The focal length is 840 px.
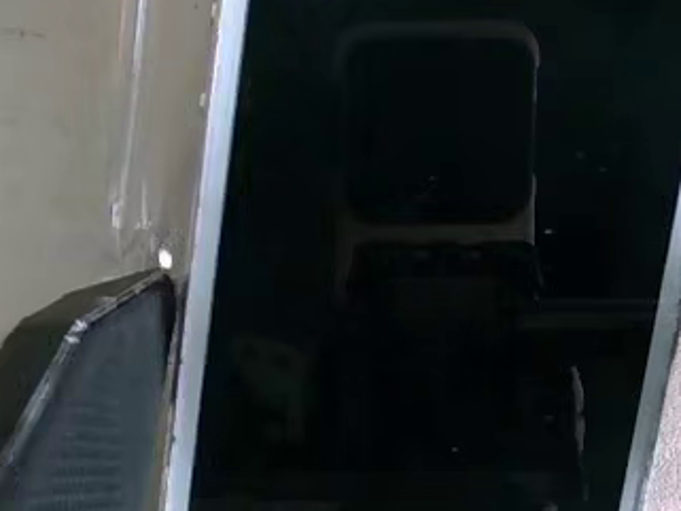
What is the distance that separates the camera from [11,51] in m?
0.107

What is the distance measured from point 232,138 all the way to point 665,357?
2.15 inches

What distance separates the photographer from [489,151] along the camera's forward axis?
0.294 feet

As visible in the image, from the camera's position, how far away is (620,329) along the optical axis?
9.3 cm

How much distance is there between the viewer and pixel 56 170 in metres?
0.108

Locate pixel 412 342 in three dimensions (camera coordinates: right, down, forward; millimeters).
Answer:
(8, 10, 92)

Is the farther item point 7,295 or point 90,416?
point 7,295

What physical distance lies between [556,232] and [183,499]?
52mm

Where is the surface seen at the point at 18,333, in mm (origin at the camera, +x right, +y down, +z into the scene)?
(-30, 7, 79)

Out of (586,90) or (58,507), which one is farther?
(586,90)

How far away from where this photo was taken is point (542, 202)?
0.090 m

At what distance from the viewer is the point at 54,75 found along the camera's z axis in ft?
0.351

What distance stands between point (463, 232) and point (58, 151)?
0.053 metres

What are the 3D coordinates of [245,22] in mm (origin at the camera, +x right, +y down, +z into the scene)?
(-10, -26, 92)

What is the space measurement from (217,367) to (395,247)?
0.078 feet

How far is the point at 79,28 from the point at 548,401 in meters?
0.074

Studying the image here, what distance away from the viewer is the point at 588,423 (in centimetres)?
9.5

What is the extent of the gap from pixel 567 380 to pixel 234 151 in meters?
0.045

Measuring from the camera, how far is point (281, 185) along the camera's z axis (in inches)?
3.64

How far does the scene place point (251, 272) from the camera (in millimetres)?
93

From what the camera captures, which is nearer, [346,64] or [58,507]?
[58,507]
